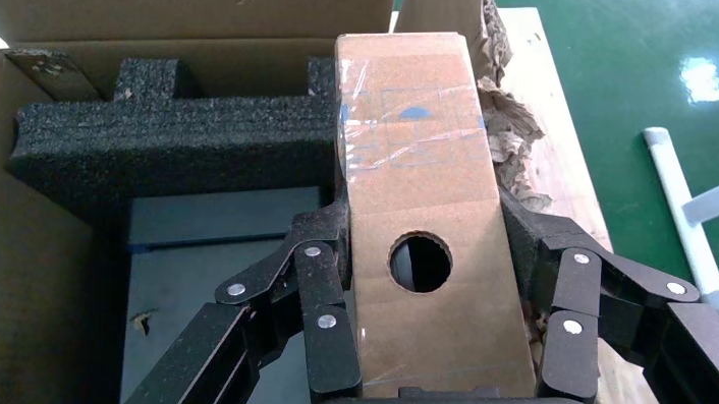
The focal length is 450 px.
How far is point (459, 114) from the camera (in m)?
0.156
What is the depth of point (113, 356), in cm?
42.4
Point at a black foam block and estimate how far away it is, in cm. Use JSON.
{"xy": [164, 141], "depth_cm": 31.8}
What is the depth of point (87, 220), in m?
0.396
